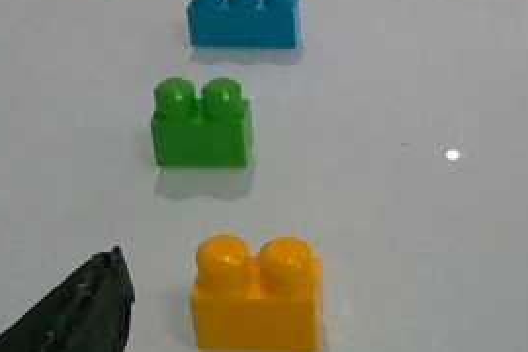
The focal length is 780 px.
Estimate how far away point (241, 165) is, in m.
0.540
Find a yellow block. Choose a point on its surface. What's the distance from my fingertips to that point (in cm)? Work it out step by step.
Where the fingertips would meet: at (421, 240), depth: about 10.2 cm
Yellow block: at (255, 294), depth: about 38.6 cm
Forward = object depth - fingertip depth = 38.6 - 10.2 = 28.4 cm
Right of the fingertips: about -5.7 cm
Down from the fingertips: about 8.7 cm
Distance = sqrt(forward^2 + right^2 + down^2) = sqrt(28.4^2 + (-5.7)^2 + 8.7^2) = 30.2 cm
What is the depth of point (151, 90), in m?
0.638
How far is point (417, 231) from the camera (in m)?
0.487
